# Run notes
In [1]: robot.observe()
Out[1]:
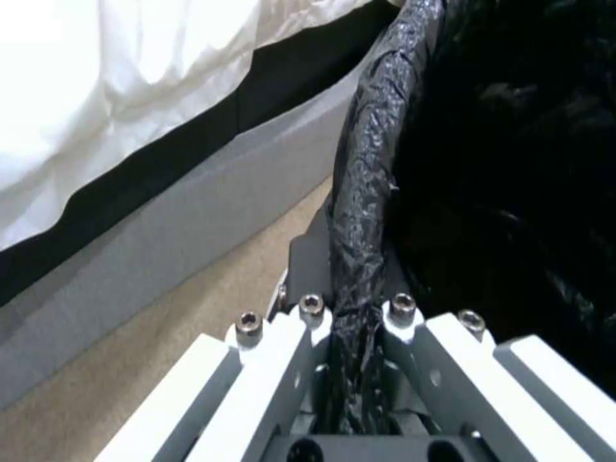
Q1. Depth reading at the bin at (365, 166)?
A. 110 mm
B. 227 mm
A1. A

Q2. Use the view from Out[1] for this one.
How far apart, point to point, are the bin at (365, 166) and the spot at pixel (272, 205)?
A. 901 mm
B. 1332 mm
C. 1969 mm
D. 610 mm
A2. D

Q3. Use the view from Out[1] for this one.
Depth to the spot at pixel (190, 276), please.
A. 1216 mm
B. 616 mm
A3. B

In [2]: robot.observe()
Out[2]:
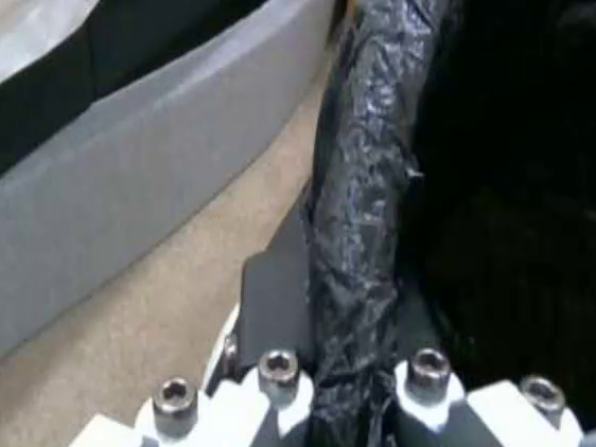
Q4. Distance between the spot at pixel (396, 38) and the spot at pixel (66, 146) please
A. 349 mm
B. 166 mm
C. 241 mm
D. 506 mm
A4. D

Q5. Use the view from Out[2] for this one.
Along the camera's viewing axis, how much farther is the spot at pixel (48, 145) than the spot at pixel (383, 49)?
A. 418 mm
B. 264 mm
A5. A

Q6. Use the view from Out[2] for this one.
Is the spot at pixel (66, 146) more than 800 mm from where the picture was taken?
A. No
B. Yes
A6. A

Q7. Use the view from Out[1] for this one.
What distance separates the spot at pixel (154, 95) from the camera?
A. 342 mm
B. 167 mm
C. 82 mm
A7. A

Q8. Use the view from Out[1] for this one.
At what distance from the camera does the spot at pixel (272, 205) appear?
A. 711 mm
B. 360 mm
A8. A

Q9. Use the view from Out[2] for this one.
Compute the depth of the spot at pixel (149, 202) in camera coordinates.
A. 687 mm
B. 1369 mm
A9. A

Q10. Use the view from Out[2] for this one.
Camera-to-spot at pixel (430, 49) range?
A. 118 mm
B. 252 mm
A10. A

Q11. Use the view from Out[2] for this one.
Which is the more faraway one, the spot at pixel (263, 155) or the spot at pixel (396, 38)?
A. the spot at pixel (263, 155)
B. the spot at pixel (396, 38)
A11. A

